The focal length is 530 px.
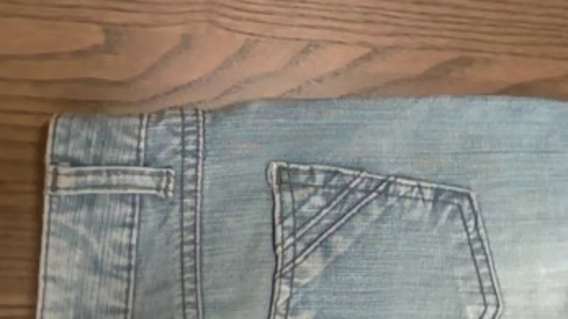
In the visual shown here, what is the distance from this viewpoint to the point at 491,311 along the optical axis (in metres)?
0.289

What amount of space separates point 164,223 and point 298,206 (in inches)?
2.57

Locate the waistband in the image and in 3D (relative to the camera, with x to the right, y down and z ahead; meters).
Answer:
[112, 182], at (-0.079, 0.010, 0.237)

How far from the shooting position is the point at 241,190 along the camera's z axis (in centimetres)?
25.3

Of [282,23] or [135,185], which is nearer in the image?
[135,185]

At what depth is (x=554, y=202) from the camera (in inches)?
11.80

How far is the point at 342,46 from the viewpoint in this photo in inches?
10.58

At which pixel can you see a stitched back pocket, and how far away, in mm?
(375, 295), 271 mm

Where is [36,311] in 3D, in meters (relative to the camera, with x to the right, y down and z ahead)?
(-0.111, 0.068, 0.227)

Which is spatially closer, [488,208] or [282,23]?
[282,23]

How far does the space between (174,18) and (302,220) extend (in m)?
0.113

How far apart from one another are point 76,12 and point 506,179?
23.2 cm

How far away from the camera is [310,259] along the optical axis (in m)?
0.262

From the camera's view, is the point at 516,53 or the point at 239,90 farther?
the point at 516,53

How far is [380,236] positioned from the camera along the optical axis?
27.2cm

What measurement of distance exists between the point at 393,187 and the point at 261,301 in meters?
0.088

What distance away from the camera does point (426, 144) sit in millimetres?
280

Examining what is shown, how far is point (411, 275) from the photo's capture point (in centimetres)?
27.6

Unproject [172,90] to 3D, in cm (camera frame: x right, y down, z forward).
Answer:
(-5.2, -3.2, 24.6)
